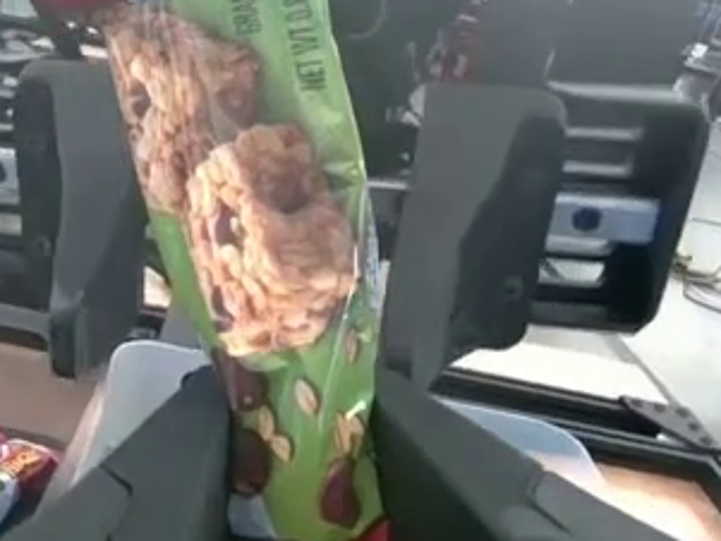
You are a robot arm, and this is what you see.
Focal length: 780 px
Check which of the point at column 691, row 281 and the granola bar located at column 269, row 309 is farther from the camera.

point at column 691, row 281

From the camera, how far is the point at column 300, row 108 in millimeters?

88

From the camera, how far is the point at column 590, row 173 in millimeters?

183

